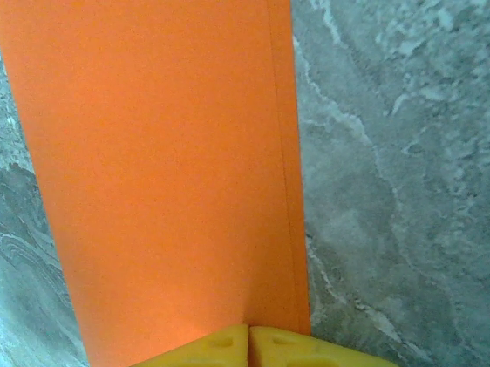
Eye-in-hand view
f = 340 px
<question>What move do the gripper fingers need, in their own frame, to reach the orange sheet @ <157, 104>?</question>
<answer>Left by 2.1 cm, up by 6.2 cm, forward by 0.0 cm</answer>
